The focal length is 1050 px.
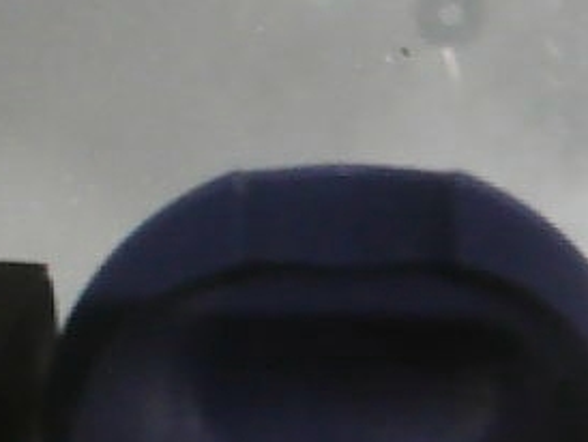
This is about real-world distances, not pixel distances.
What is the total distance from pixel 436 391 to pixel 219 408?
0.023 meters

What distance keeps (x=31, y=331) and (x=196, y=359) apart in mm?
20

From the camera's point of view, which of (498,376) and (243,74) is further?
(243,74)

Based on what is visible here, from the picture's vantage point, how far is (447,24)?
0.152 metres

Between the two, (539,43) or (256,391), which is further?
(539,43)

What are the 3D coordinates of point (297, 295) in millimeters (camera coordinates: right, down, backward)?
(0, 8, -110)

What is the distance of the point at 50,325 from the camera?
4.38 inches

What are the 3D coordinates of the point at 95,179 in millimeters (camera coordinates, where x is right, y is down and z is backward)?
(-30, -7, -165)

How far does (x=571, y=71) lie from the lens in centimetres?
15.3

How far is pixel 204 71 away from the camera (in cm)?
15.8

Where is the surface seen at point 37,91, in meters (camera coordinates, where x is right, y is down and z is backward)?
(-0.038, -0.020, -0.161)

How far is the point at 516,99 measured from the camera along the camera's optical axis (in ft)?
0.510

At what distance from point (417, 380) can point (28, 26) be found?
3.22 inches

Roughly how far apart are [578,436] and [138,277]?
0.158ft

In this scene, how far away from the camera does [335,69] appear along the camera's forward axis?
156mm

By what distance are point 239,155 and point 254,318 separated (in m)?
0.054

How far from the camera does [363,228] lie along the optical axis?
106mm

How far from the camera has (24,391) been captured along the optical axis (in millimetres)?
97

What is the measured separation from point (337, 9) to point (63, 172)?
49 millimetres

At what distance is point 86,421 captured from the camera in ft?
0.369

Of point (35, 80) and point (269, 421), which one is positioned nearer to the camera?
point (269, 421)
